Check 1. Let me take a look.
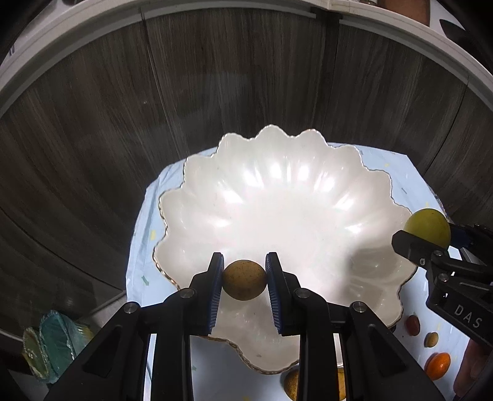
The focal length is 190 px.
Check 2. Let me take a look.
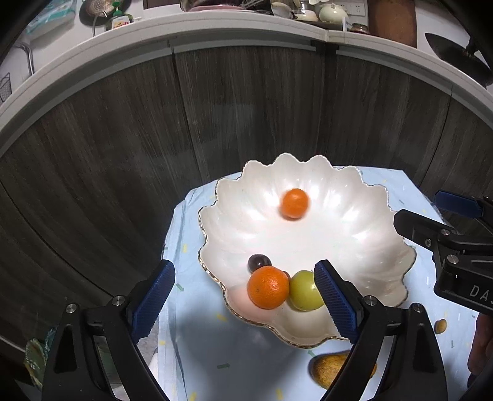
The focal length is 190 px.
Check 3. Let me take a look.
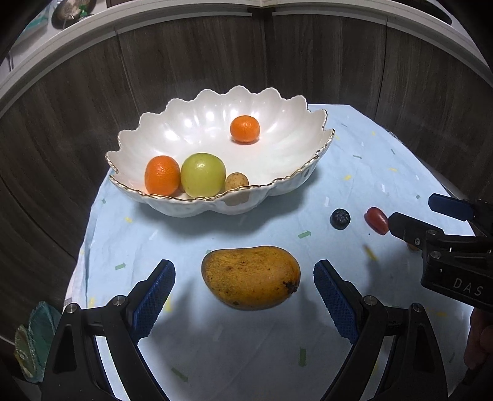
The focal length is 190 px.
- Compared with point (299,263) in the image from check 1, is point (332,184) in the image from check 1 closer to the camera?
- nope
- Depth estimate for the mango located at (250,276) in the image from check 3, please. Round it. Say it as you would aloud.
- twelve centimetres
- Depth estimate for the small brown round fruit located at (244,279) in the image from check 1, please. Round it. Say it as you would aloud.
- ten centimetres
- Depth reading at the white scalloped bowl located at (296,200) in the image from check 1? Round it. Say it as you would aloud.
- twenty-five centimetres
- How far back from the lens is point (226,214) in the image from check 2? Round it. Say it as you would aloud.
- twenty-six centimetres
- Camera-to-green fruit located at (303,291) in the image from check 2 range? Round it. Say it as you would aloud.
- seventeen centimetres
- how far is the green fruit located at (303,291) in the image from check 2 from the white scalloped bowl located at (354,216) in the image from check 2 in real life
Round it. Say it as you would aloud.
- seventeen centimetres
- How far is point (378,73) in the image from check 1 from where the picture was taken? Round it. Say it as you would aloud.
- twenty-seven centimetres
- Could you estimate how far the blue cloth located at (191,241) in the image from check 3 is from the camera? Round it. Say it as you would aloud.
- eighteen centimetres
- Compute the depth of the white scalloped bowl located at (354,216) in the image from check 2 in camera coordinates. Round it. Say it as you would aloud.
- twenty-seven centimetres
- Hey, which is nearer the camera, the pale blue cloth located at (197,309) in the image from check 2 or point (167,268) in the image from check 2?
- point (167,268) in the image from check 2
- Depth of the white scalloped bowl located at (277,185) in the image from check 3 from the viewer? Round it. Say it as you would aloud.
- fifteen centimetres
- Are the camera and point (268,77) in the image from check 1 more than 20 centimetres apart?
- yep
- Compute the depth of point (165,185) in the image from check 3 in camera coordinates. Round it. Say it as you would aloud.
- eighteen centimetres
